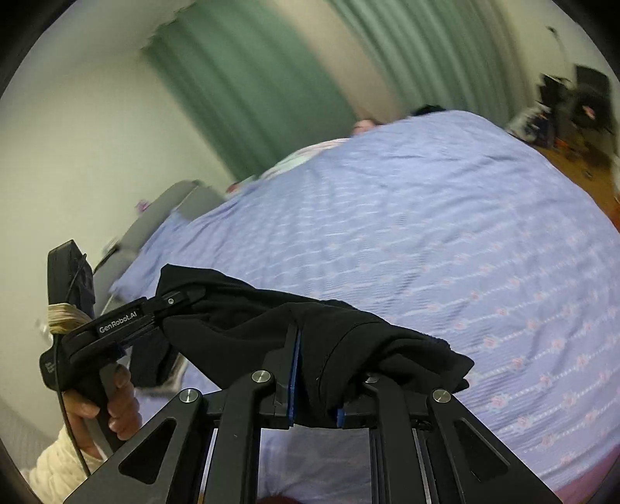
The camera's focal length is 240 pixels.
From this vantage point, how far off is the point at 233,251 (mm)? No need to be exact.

982 mm.

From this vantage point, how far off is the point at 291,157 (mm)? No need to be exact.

1823 mm.

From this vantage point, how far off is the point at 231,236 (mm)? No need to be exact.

1119 mm.

